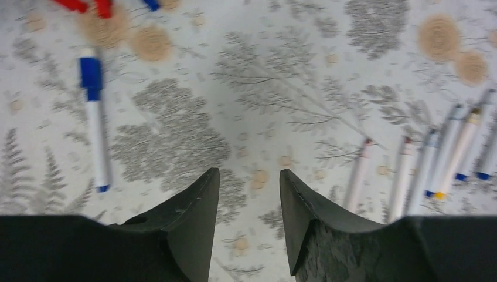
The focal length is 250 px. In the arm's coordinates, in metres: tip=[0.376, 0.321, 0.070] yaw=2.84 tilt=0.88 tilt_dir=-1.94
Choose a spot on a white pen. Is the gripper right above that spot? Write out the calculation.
White pen: pixel (470, 127)
Spot straight below the gripper: (244, 165)
Error right in the picture ≈ 0.201 m
Error up in the picture ≈ 0.032 m
Picture right, in the arm's axes = (cos(yaw), sin(yaw)) = (cos(2.84), sin(2.84)) = (-0.955, 0.297)
Picture up, in the arm's axes = (-sin(yaw), cos(yaw)) = (-0.297, -0.955)
Move = error right × picture right + error up × picture up = 0.201 × (-0.955, 0.297) + 0.032 × (-0.297, -0.955) = (-0.201, 0.029) m
Target = tip + move = (0.376, 0.321) + (-0.201, 0.029) = (0.175, 0.350) m
Length of the move = √((-0.201)² + 0.029²) = 0.203 m
Lined up (within 0.02 m)? 0.203 ≥ 0.02, so no
